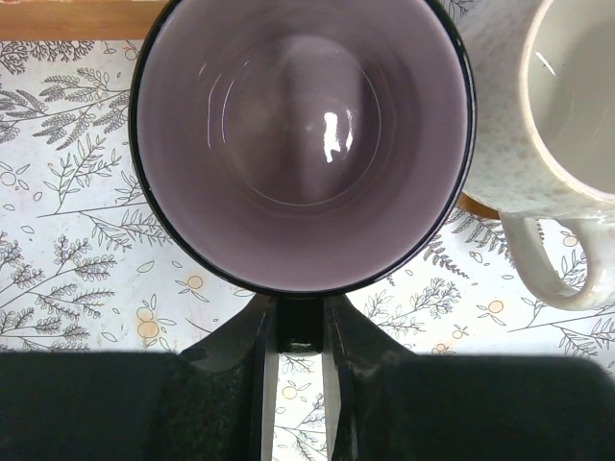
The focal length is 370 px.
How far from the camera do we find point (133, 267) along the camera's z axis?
0.700 ft

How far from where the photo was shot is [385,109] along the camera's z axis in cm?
12.2

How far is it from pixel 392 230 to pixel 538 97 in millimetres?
137

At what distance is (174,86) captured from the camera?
0.100 m

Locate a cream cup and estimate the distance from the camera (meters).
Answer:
(567, 106), 0.176 meters

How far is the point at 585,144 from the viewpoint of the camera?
0.530ft

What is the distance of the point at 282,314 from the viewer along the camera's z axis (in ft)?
0.392

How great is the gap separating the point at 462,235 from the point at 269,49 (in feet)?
0.488

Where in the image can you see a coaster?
[474,206]

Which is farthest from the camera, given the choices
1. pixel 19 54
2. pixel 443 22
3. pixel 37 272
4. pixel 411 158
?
pixel 37 272

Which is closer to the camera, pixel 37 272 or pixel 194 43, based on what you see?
pixel 194 43

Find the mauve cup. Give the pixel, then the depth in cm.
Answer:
[303,134], 12.8 cm

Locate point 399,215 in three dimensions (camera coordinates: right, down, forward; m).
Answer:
(0.026, -0.006, 0.108)

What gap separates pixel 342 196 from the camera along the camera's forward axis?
0.131 meters

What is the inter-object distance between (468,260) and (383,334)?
5.74 inches

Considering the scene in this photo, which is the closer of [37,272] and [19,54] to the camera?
[19,54]

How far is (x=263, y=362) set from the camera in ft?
0.236

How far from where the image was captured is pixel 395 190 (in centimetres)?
11.5

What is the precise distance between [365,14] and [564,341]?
0.223 metres

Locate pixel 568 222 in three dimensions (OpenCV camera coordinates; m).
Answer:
(0.093, -0.005, 0.132)
